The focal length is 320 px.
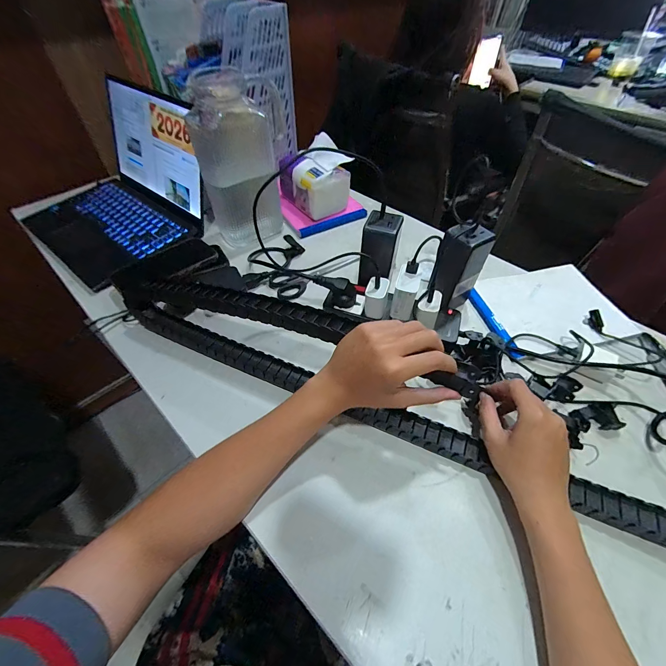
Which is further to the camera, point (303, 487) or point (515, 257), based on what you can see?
point (515, 257)

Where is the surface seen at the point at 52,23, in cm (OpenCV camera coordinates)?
(-58.4, -64.6, 66.3)

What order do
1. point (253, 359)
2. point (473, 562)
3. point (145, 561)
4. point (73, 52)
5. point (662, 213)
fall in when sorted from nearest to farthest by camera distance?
1. point (145, 561)
2. point (473, 562)
3. point (253, 359)
4. point (662, 213)
5. point (73, 52)

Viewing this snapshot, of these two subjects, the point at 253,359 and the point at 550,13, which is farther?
the point at 550,13

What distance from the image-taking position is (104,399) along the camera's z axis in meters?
1.31

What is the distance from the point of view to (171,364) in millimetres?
461

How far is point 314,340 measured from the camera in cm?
47.7

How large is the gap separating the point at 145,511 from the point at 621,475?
50.8 cm

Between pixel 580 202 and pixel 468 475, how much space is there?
0.75m

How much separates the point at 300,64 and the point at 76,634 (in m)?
1.33

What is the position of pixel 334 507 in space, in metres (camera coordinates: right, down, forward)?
(0.001, 0.185, 0.336)

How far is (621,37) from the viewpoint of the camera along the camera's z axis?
54.04 inches

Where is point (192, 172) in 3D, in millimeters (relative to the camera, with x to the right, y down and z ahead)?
(-266, -303, 601)

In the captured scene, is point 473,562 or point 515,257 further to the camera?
point 515,257

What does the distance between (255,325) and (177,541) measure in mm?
298

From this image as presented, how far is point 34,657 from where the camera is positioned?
216 millimetres

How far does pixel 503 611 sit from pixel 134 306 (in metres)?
0.58

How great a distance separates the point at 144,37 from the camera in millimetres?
618

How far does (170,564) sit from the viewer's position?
0.28 m

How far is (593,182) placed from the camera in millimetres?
716

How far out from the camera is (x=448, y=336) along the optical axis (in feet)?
1.48

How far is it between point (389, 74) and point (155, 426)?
1419mm

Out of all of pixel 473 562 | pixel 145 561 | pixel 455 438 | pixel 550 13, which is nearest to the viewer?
pixel 145 561
